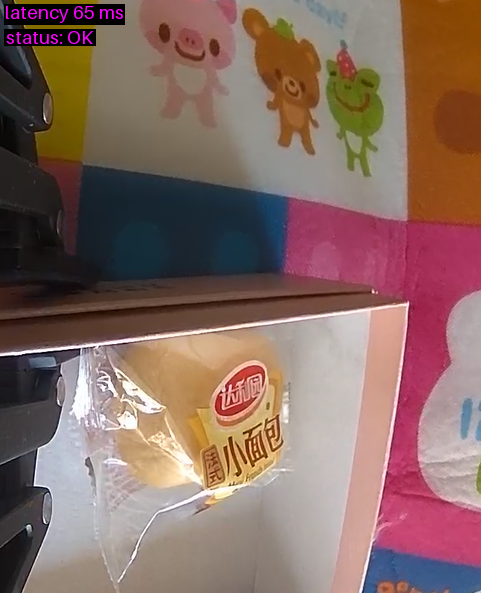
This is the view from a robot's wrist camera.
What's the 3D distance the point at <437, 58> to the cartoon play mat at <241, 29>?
~12.3 centimeters
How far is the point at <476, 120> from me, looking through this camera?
~26.6 centimeters
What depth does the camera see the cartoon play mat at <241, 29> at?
~21.7 centimeters
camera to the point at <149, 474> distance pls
~16.3 centimeters
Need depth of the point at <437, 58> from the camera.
~26.7 centimeters
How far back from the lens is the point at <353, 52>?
~27.8 centimeters
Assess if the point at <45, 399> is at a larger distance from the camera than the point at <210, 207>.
No
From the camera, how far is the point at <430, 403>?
~28.9 centimeters
